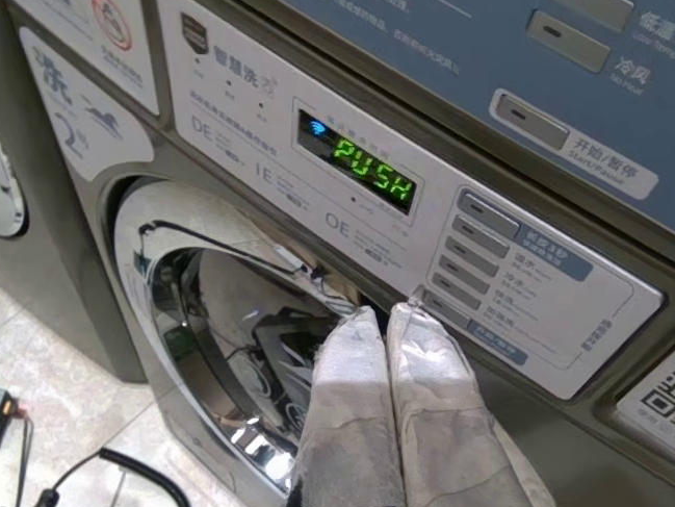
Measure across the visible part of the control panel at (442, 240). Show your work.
True size ≈ 27.7 cm
Edge pixels: (168, 70), (617, 349)
Apparent size = √((617 − 168)² + (349 − 70)²) = 529 px
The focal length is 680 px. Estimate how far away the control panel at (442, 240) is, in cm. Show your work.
Depth = focal length × true size ÷ apparent size = 680 × 27.7 ÷ 529 = 35.6 cm
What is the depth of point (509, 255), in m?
0.301
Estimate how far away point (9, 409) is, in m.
1.207
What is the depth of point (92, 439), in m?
1.218
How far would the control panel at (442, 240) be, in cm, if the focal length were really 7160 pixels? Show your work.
Depth = focal length × true size ÷ apparent size = 7160 × 27.7 ÷ 529 = 374.9 cm
